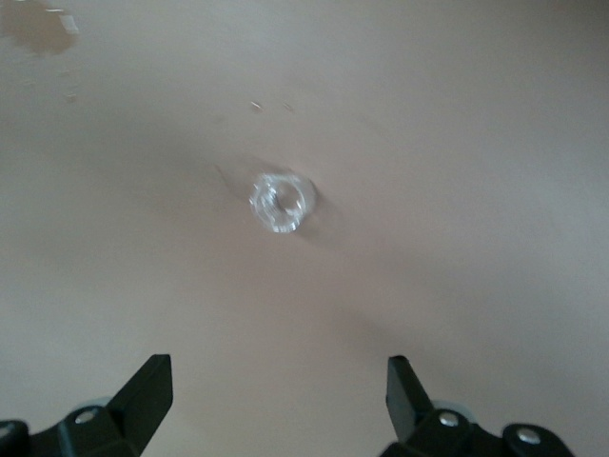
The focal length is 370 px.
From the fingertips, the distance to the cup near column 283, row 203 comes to 23.2 centimetres.
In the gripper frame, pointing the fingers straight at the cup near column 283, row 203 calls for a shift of 1.2 centimetres left and 6.2 centimetres up.
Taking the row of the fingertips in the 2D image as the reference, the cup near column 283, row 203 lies above it.
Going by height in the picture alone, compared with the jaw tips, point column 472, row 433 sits lower.
